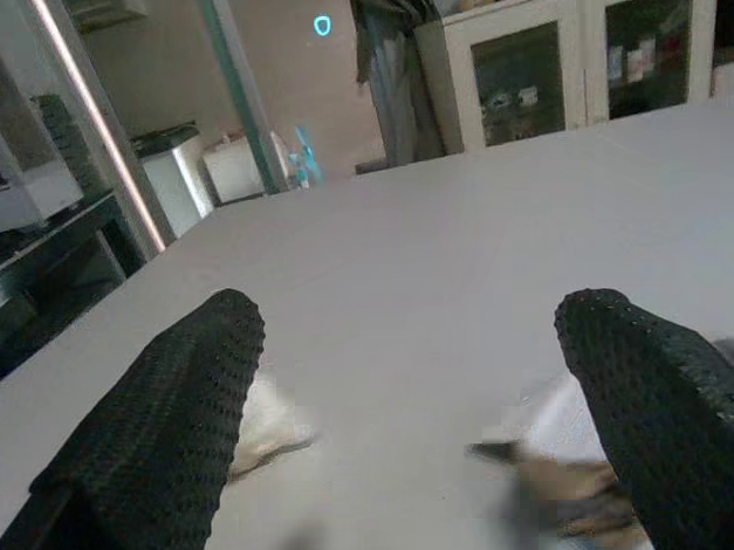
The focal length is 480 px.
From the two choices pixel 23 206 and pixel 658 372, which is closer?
pixel 658 372

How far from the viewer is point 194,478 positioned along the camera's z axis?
0.230 feet

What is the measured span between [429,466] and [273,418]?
76mm

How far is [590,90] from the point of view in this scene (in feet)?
4.39

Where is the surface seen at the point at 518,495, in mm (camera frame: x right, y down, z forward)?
(58, 85, 183)

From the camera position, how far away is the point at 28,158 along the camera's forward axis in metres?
1.08

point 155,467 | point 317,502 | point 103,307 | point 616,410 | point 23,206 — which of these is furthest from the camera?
point 23,206

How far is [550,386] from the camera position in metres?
0.22

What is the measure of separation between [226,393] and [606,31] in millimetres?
1551

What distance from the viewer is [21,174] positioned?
1.04 metres

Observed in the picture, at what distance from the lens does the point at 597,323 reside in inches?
3.51

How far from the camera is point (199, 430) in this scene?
73mm

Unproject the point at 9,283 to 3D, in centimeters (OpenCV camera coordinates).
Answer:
(-67.5, 1.7, 91.0)

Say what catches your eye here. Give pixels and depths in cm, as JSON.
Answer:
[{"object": "scrap", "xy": [563, 487], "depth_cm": 17.6}]

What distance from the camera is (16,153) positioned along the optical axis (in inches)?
41.17

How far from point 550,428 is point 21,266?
107.3cm

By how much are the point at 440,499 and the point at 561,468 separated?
0.160 feet

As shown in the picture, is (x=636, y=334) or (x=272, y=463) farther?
(x=272, y=463)
